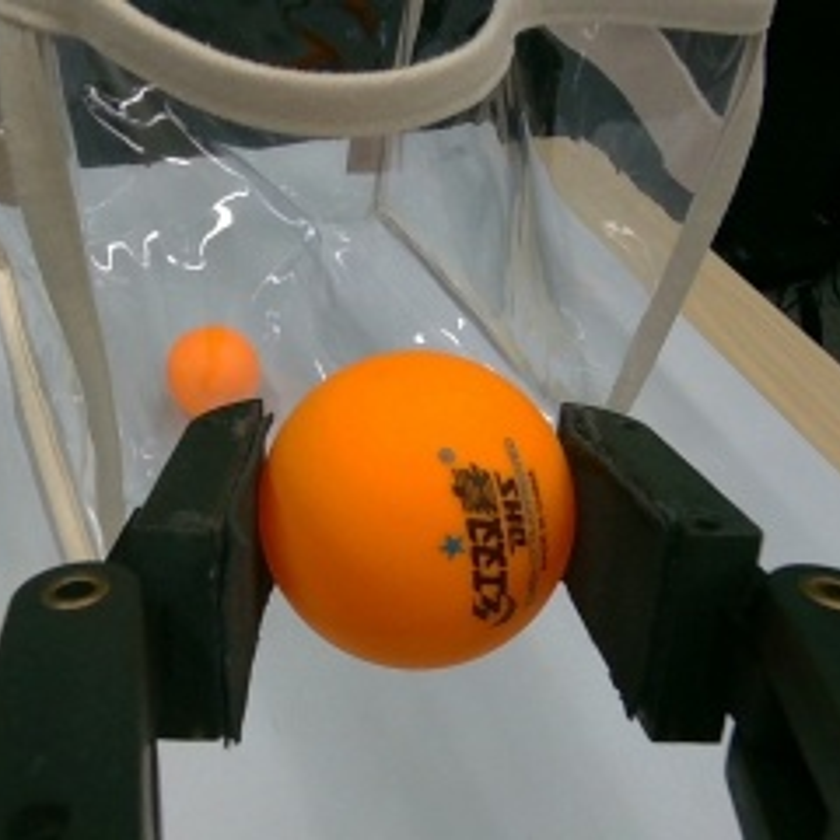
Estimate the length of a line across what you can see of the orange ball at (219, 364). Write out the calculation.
Physical span: about 3.7 cm
Edges: (170, 380), (253, 353)
Span in pixels = sqrt((253 - 170)^2 + (380 - 353)^2) = 87 px
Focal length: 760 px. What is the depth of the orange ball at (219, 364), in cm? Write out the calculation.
Distance = focal length * physical span / span in pixels = 760 * 3.7 / 87 = 32.3 cm
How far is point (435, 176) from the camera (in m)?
0.49
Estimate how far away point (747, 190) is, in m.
1.42
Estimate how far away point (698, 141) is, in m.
0.23
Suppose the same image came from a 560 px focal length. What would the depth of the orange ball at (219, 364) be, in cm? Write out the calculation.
Distance = focal length * physical span / span in pixels = 560 * 3.7 / 87 = 23.8 cm
